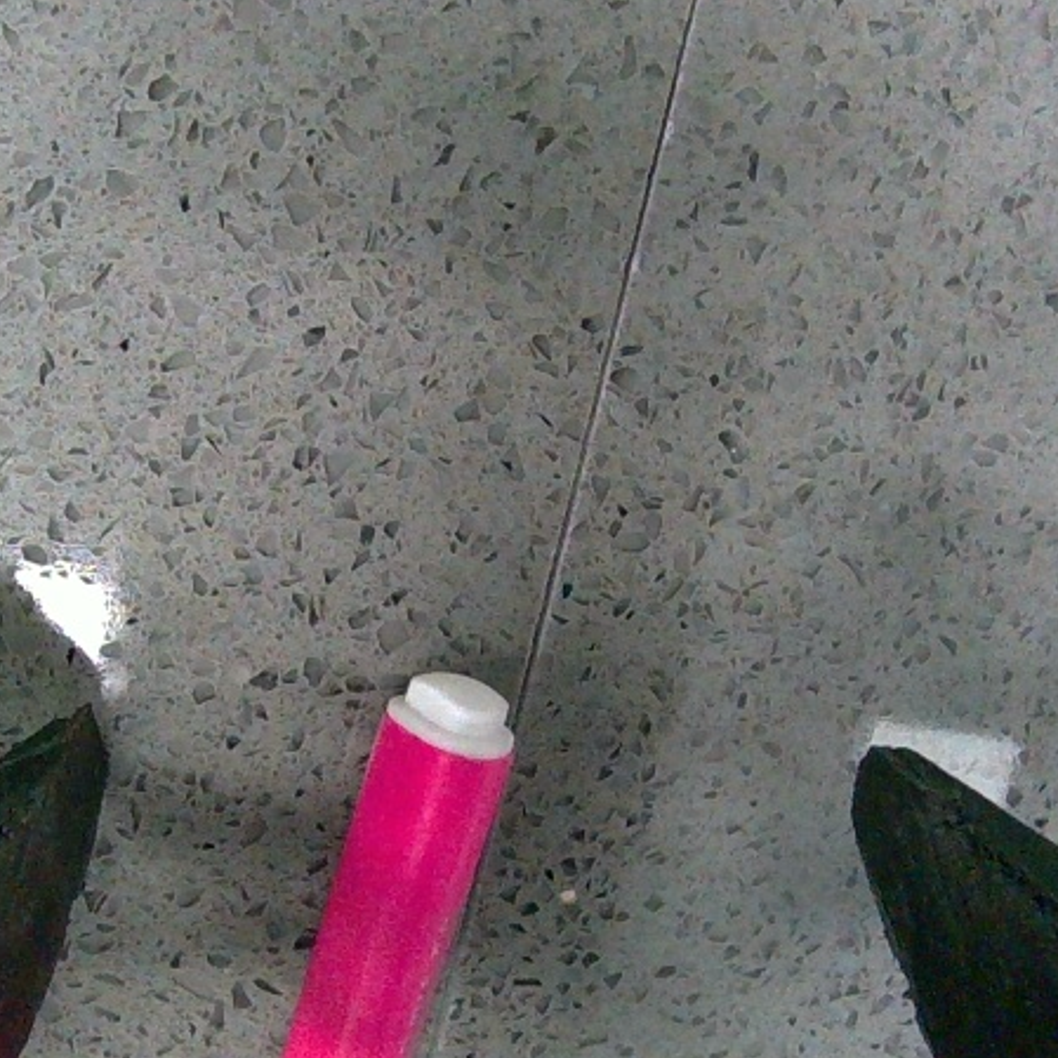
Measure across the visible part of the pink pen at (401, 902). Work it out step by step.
True span: about 1.5 cm
Endpoints: (332, 881), (458, 920)
Span in pixels = sqrt((458 - 332)^2 + (920 - 881)^2) = 132 px
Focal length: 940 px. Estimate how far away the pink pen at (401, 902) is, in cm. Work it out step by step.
Depth = focal length * true span / span in pixels = 940 * 1.5 / 132 = 10.7 cm
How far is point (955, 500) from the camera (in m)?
0.123
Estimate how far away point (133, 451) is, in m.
0.098
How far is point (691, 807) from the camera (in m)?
0.120
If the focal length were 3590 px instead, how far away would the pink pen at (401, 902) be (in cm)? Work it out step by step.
Depth = focal length * true span / span in pixels = 3590 * 1.5 / 132 = 40.8 cm
